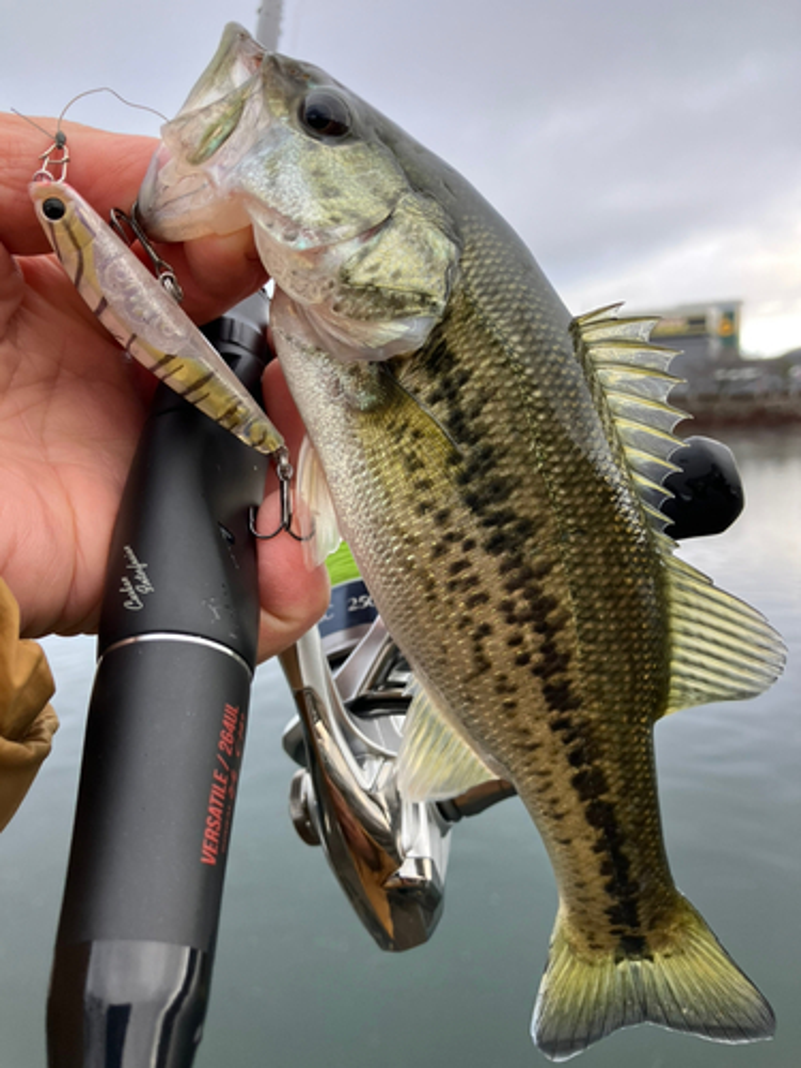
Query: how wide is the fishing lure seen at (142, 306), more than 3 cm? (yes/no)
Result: no
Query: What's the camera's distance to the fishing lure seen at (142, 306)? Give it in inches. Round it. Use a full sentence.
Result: The camera sees the fishing lure seen at (142, 306) at a depth of 6 in.
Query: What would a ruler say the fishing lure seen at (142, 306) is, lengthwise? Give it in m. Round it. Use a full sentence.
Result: Measured end to end, the fishing lure seen at (142, 306) is approximately 0.06 m.
